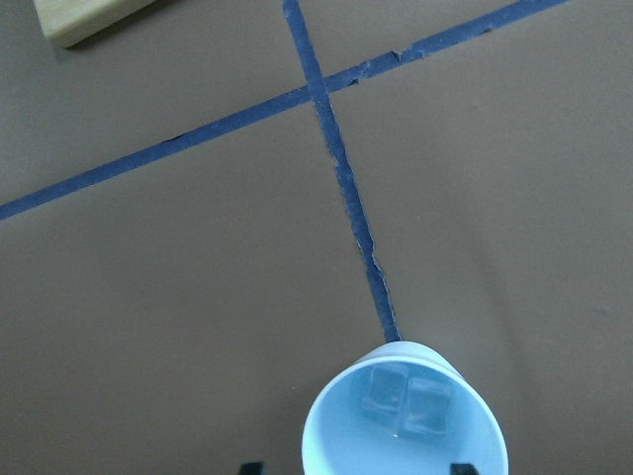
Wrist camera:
**What's the z-distance of pixel column 378, row 197 from the camera?**
26.0 centimeters.

**Please tell me the depth of pixel column 404, row 334 as seen from the camera.**
25.5 centimeters.

**How far does pixel column 585, row 84 sit from pixel column 404, row 334?**
16.3 centimeters.

**Pixel column 92, row 52 to pixel column 378, row 197, how far?**
21.3 centimeters.

